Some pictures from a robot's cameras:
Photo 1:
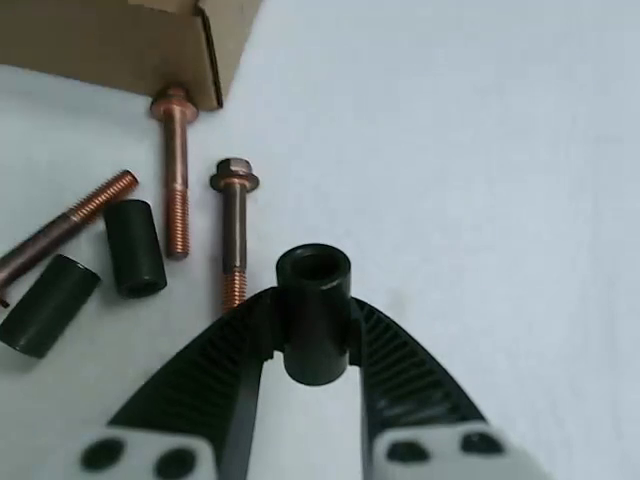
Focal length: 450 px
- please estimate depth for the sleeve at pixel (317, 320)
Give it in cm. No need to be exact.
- 12cm
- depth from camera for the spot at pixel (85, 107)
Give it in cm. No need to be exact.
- 21cm
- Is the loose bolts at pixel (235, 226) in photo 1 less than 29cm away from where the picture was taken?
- yes
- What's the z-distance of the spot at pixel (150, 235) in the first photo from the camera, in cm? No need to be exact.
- 17cm
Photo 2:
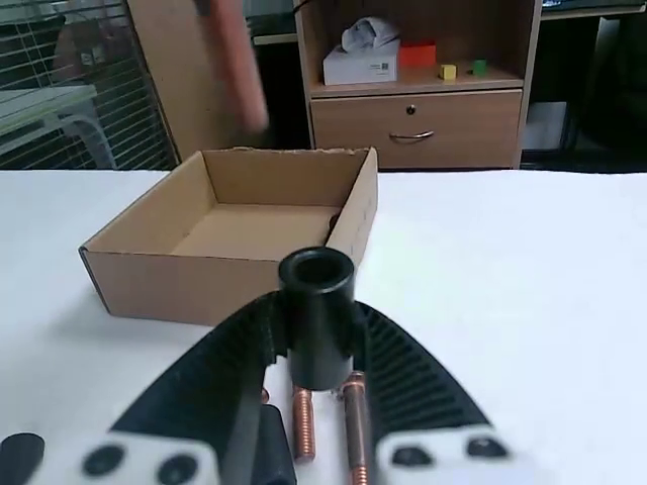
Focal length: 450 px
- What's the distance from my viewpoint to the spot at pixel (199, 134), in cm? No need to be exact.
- 130cm
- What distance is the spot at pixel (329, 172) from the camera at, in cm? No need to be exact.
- 37cm
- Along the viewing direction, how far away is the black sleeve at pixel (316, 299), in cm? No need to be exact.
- 11cm
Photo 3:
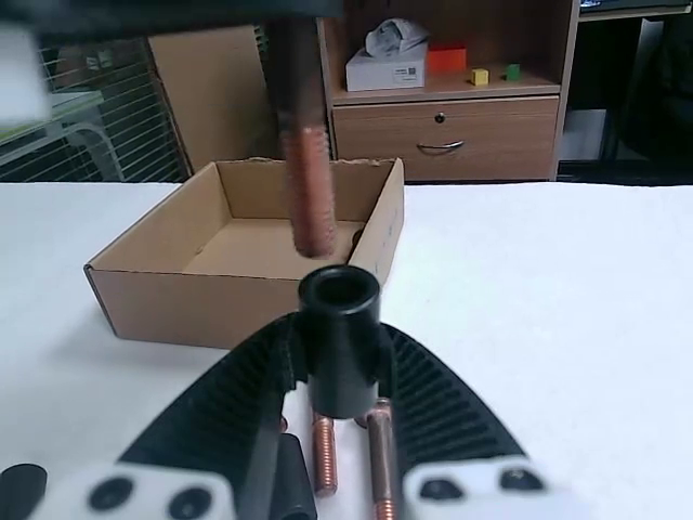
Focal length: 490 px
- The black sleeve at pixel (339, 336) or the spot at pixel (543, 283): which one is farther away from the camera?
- the spot at pixel (543, 283)
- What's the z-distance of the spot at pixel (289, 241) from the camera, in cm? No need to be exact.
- 37cm
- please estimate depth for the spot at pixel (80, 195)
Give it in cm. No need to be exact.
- 51cm
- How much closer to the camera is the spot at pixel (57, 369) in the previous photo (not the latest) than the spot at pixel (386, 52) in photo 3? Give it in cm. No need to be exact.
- 92cm
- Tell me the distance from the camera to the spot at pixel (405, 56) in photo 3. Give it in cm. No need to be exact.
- 114cm
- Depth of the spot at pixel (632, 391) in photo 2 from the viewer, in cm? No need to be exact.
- 21cm
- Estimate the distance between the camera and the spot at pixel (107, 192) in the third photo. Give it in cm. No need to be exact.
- 51cm
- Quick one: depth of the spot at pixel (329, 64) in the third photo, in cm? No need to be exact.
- 111cm
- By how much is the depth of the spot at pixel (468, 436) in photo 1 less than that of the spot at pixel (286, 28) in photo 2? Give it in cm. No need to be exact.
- 114cm
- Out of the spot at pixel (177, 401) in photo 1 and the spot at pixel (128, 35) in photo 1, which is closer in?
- the spot at pixel (177, 401) in photo 1
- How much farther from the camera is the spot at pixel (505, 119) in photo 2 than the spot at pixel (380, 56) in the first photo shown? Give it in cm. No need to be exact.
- 82cm
